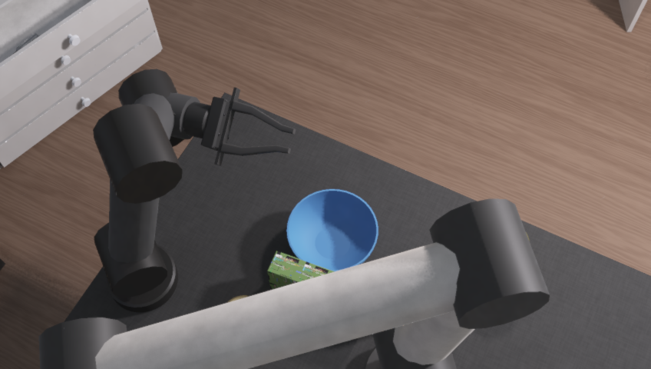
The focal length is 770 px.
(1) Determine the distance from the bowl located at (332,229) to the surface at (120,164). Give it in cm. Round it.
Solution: roughly 52cm
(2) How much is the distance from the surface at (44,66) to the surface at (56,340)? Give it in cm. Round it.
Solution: roughly 117cm
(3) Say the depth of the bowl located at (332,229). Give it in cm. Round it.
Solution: roughly 146cm
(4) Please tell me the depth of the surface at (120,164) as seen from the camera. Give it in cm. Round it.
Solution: roughly 104cm
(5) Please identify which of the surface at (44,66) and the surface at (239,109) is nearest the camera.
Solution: the surface at (239,109)
